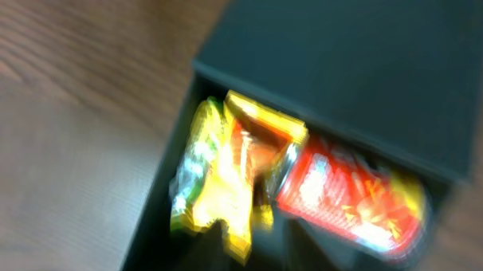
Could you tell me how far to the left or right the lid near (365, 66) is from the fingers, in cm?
Probably 8.1 centimetres to the right.

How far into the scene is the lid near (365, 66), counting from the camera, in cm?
Somewhere near 18.6 centimetres.

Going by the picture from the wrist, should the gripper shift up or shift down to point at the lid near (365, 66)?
Go up.

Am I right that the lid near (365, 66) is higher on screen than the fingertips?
Yes.

